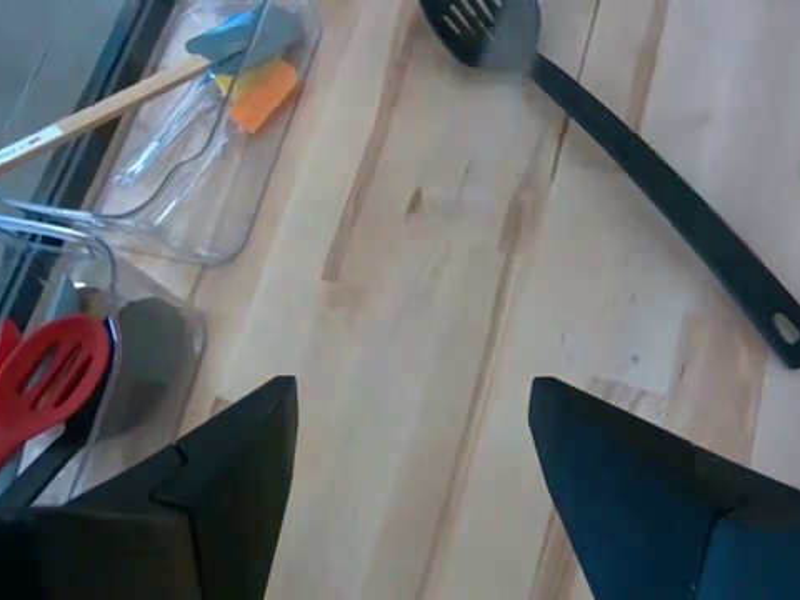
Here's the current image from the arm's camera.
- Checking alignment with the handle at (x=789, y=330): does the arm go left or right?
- Right.
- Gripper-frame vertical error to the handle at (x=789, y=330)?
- The gripper should go 5.3cm down.
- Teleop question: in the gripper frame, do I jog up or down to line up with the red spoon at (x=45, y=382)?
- Go down.
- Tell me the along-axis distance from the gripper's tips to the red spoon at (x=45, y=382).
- Roughly 19.8cm.
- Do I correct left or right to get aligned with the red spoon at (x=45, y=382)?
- The answer is left.
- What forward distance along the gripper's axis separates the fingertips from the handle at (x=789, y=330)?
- About 16.2cm, forward only.
